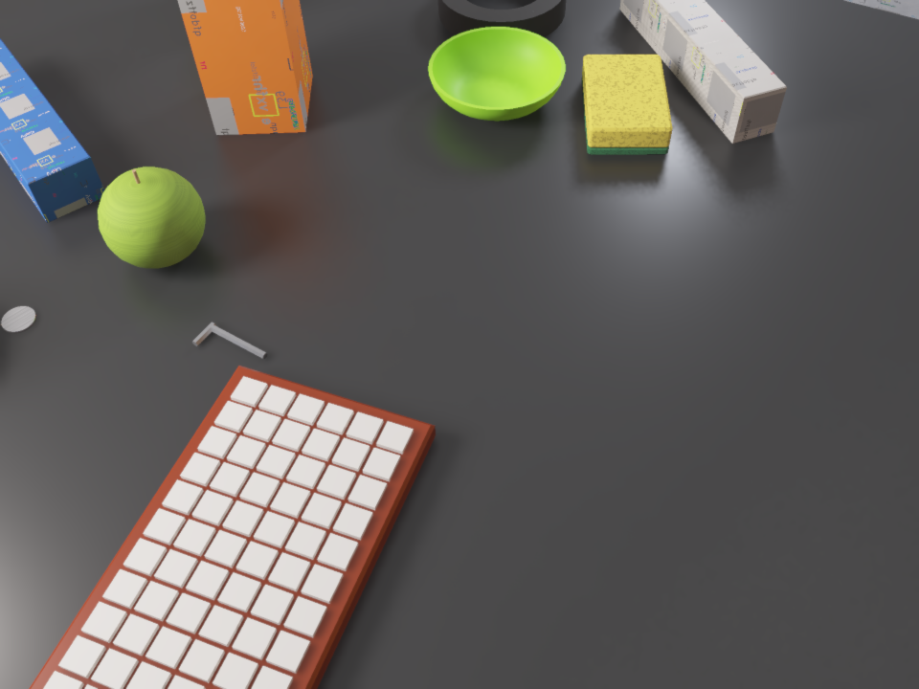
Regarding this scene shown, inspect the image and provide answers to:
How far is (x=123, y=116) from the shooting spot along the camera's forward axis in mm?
760

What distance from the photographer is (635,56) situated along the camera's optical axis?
2.456 ft

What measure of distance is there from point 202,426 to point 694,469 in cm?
28.6

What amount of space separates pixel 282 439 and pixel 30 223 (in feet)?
0.947

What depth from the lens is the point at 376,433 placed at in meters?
0.548

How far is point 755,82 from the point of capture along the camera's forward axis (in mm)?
695

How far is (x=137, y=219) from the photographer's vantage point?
1.993 feet

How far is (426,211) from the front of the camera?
2.241 feet

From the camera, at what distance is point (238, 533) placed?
0.513 m

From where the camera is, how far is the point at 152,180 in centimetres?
61.8

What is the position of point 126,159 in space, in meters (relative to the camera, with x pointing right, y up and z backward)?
(-0.254, 0.141, -0.727)

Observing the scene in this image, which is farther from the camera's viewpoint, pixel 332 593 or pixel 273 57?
pixel 273 57

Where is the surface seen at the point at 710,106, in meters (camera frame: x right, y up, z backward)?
(0.193, 0.183, -0.732)

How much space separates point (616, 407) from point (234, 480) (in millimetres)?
228

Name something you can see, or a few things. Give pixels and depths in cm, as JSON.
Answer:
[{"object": "coin", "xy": [18, 320], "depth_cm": 62.7}, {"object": "bowl", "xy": [496, 73], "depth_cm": 77.4}]

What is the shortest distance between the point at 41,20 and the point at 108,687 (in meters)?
0.628

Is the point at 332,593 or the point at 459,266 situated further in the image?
the point at 459,266
